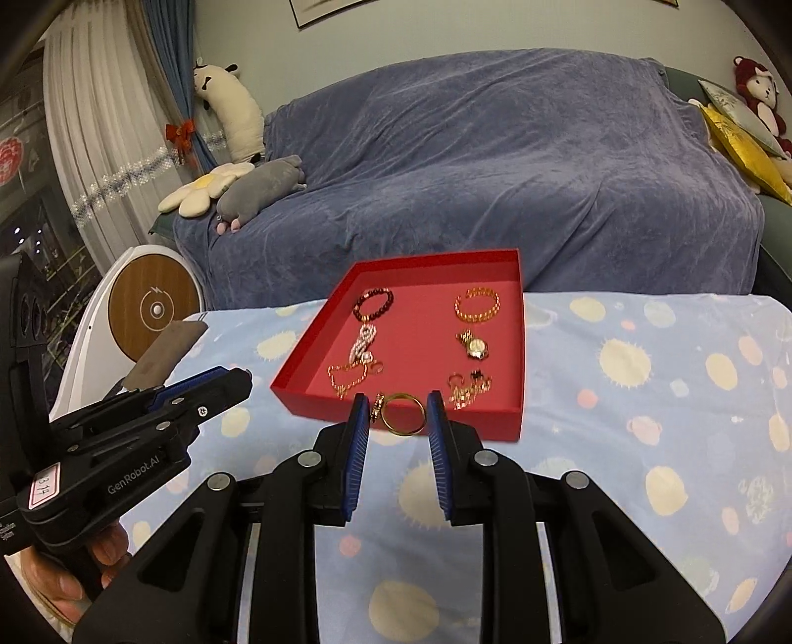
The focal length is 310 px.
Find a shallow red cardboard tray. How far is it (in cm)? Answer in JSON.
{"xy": [419, 349], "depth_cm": 34.7}
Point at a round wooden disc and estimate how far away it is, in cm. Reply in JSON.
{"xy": [155, 292], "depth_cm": 91.6}
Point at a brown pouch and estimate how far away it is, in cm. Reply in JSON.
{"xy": [172, 345], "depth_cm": 48.8}
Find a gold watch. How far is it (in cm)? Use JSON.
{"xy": [476, 349], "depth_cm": 30.8}
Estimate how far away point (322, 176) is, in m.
1.242
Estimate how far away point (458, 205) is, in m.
0.732
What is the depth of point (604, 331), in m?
0.287
